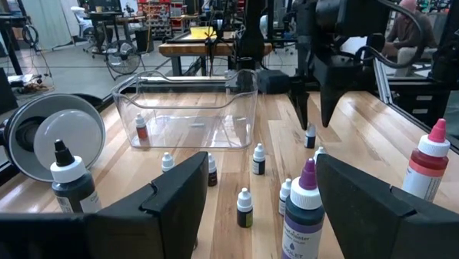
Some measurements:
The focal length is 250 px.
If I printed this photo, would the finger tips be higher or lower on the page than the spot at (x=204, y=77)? lower
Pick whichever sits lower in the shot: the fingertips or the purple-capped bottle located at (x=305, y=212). the purple-capped bottle located at (x=305, y=212)
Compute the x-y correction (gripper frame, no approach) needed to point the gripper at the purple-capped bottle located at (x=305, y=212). right by 3.4 centimetres, then down by 6.8 centimetres
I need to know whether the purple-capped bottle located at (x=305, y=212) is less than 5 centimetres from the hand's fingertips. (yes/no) no
